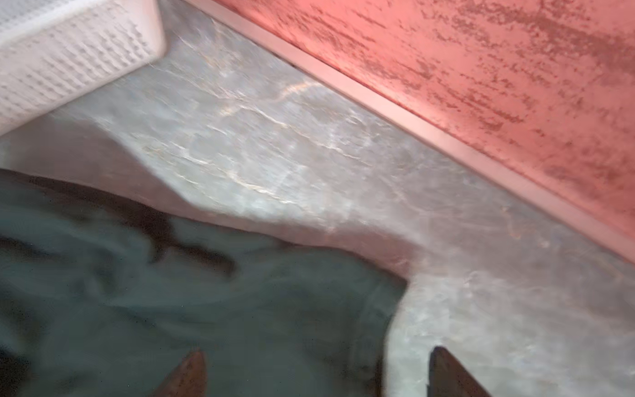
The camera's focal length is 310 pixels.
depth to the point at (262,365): 235 mm.
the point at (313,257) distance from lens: 241 mm.
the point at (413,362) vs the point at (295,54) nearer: The point at (413,362).
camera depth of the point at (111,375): 230 mm.
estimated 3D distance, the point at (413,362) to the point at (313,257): 111 mm.
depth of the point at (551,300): 257 mm.
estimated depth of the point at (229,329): 248 mm.
